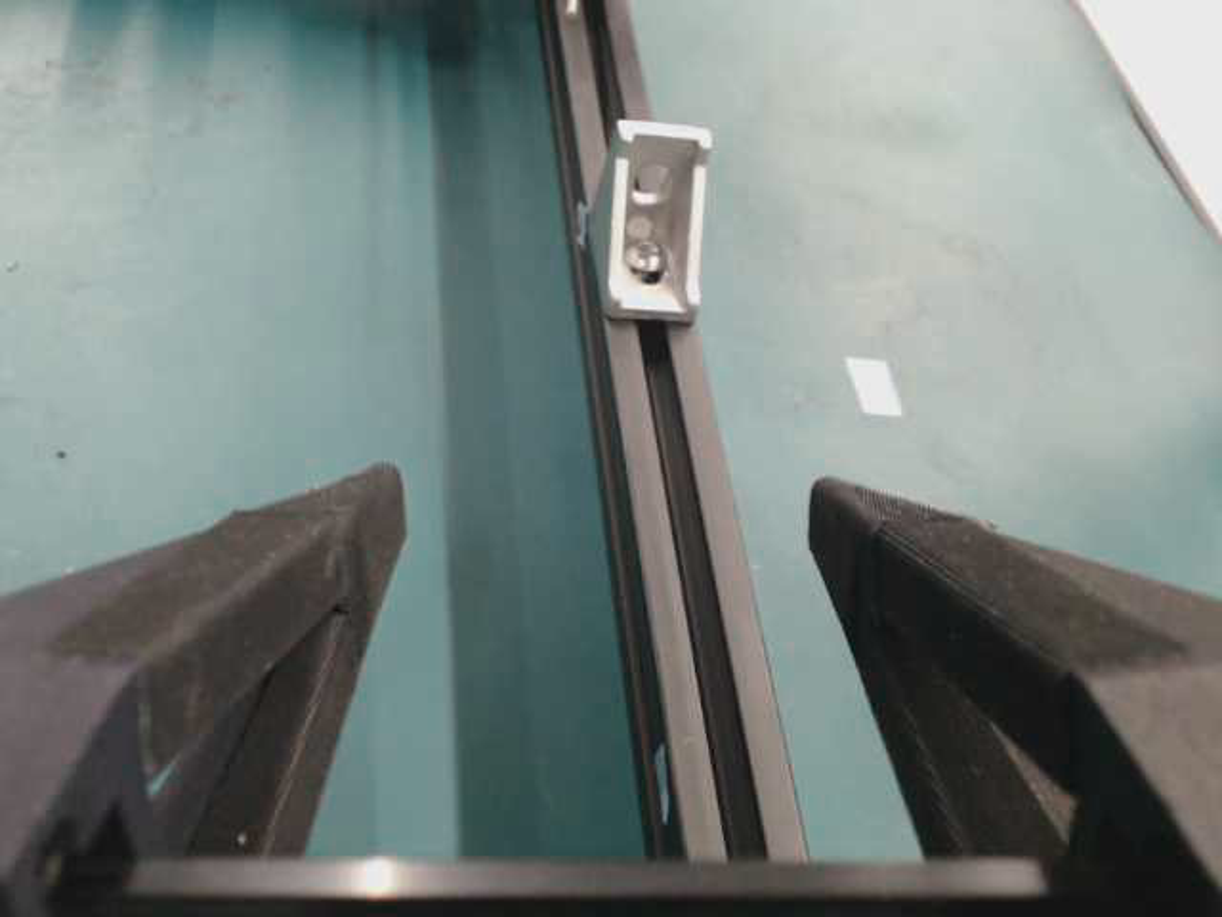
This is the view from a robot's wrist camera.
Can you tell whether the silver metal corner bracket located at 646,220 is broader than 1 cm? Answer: yes
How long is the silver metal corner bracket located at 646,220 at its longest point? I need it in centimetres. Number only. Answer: 3.8
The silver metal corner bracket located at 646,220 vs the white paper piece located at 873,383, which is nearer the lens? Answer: silver metal corner bracket
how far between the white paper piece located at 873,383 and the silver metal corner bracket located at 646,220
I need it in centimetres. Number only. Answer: 8.1
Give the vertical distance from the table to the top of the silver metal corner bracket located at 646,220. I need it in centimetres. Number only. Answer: 6.2
